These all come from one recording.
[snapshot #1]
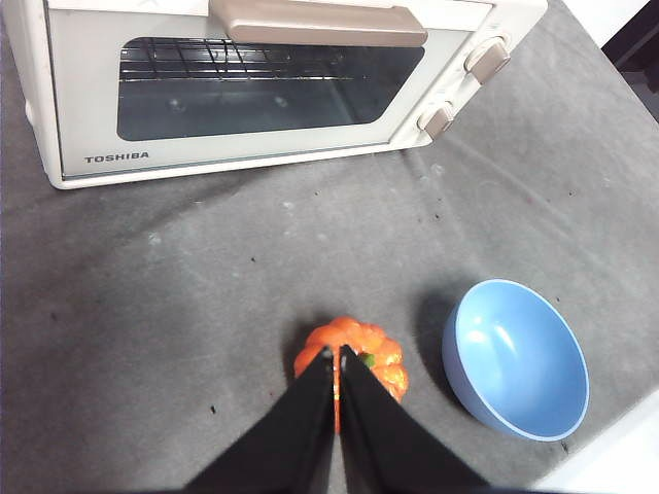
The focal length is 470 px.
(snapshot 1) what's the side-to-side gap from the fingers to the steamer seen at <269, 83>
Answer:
Should be 0.070 m left.
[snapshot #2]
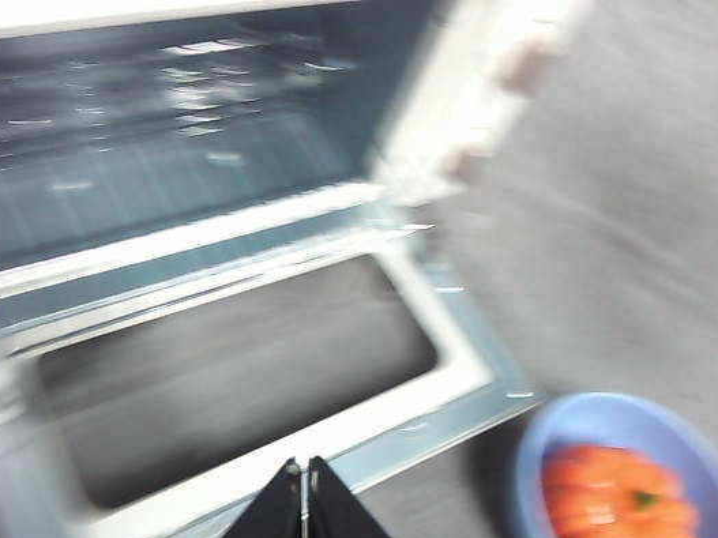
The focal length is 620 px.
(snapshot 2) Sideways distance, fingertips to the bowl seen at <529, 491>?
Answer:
Just about 0.119 m right.
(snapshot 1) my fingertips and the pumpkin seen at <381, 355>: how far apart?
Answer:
I'd put it at 0.236 m.
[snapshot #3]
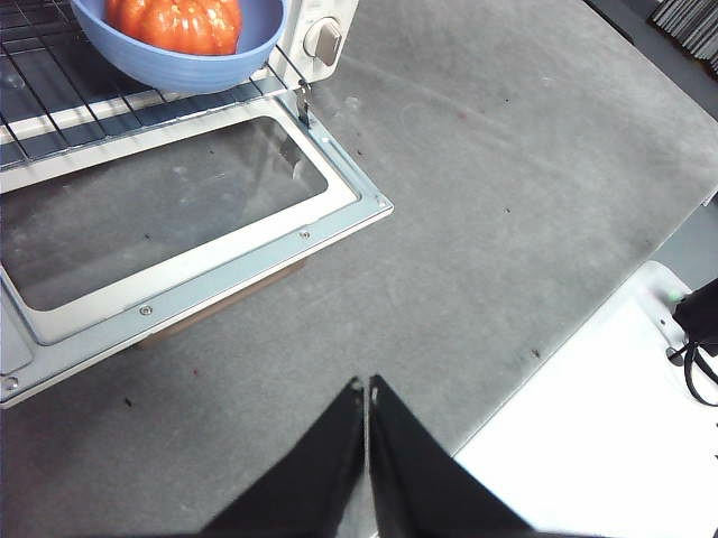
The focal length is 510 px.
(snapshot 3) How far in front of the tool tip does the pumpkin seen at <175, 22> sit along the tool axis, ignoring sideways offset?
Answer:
Estimated 0.271 m.
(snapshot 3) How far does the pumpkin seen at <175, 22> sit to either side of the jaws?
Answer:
0.128 m left to line up with the pumpkin seen at <175, 22>.
